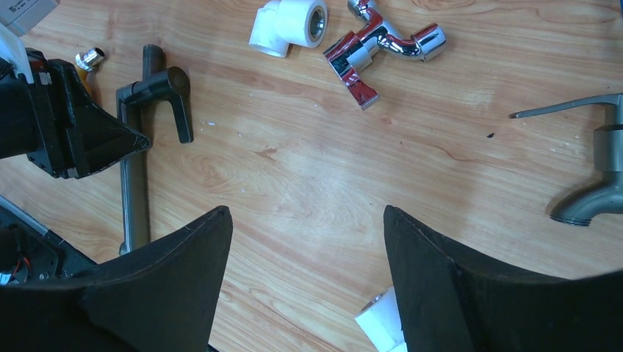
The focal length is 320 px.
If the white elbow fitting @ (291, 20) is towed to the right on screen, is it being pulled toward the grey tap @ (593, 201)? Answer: Yes
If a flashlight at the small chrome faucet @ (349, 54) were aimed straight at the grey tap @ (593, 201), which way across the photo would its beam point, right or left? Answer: Right
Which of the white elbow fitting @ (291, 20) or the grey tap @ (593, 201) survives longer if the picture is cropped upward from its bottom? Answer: The white elbow fitting
